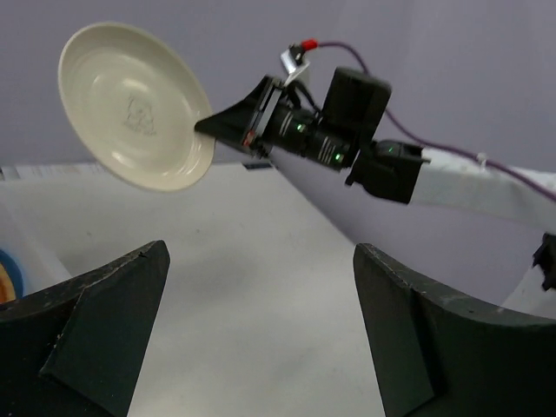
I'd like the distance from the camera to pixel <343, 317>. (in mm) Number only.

697

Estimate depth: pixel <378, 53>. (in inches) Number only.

33.3

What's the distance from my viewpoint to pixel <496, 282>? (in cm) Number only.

74.5

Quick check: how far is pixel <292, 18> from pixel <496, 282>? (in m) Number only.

0.771

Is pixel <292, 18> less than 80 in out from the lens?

yes

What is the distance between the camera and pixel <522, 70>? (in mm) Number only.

651

